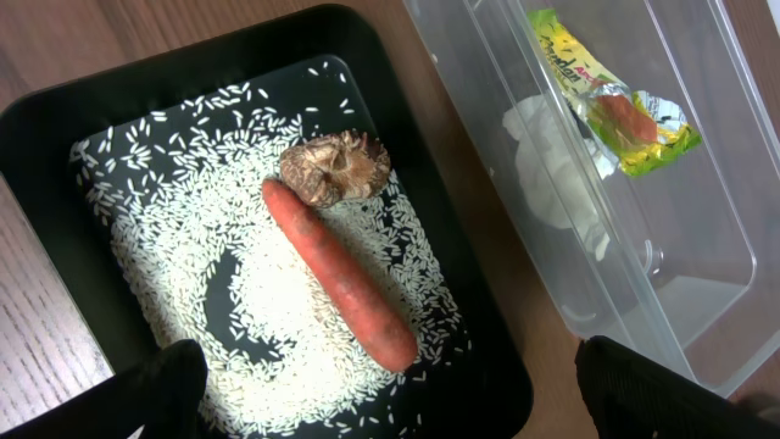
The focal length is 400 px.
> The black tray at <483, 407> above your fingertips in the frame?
no
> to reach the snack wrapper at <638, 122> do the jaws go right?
yes
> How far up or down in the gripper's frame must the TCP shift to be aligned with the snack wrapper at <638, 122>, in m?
up 0.023 m
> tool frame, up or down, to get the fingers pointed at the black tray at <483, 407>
down
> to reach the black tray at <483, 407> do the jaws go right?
yes
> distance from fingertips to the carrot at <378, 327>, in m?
about 0.131 m
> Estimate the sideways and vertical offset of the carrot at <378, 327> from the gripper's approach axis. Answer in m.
left 0.007 m, down 0.080 m
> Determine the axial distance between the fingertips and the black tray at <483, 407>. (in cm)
about 11.1 cm
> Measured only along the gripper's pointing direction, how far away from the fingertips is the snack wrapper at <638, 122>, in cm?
about 16.1 cm
